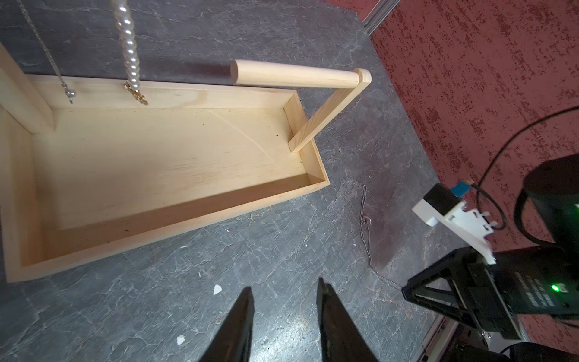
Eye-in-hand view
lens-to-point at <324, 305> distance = 3.2 in
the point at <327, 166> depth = 14.1 in
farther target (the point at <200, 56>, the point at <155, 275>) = the point at <200, 56>
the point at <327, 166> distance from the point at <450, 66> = 18.5 in
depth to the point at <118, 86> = 7.9 in
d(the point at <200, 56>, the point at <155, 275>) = 10.9 in
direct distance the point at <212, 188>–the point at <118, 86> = 5.2 in
